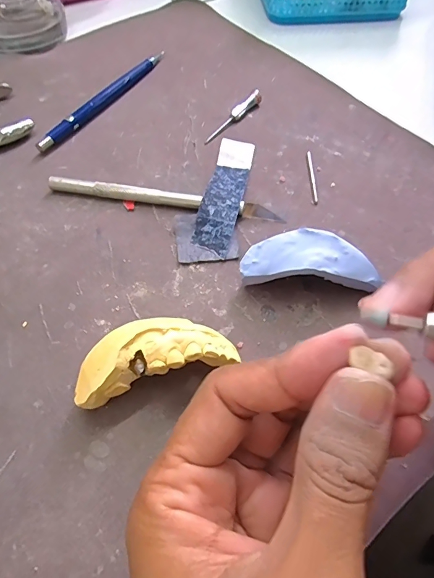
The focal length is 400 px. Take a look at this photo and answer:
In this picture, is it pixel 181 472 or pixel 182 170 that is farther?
pixel 182 170

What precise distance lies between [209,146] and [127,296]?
12.3 centimetres

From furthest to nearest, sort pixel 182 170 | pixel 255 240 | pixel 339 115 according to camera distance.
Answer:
1. pixel 339 115
2. pixel 182 170
3. pixel 255 240

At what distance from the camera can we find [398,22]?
1.191 ft

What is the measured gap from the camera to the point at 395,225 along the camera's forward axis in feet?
0.758

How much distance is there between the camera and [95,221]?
0.229 metres

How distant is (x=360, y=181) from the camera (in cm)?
25.0

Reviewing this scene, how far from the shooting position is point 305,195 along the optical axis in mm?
242

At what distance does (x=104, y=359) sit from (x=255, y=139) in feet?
0.601

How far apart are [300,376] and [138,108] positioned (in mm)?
250

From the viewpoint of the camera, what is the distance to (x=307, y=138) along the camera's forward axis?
0.272 m

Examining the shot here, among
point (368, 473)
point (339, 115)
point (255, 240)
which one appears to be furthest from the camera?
point (339, 115)

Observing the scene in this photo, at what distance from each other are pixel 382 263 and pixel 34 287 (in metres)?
0.182

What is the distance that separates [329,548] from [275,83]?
30.7 cm

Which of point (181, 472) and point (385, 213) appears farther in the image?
point (385, 213)

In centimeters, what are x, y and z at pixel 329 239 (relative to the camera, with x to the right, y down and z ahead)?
(5.4, -2.4, 19.5)

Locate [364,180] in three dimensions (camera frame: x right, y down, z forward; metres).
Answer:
(0.092, -0.068, 0.250)

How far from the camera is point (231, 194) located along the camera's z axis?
231 mm

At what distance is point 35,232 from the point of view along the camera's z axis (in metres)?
0.224

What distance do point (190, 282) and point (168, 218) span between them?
0.147ft

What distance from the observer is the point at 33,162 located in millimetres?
255

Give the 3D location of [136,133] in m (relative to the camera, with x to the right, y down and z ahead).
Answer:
(-0.054, -0.105, 0.273)
